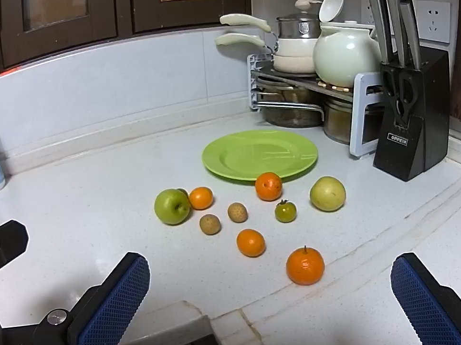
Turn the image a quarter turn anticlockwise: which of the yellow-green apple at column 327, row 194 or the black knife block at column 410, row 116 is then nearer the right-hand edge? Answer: the yellow-green apple
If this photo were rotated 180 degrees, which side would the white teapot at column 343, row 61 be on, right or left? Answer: left
